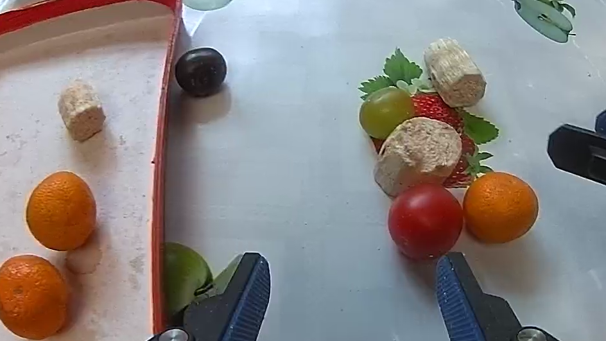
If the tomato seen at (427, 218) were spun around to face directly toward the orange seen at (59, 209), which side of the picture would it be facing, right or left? left
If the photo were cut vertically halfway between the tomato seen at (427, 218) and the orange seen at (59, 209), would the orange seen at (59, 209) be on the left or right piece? left
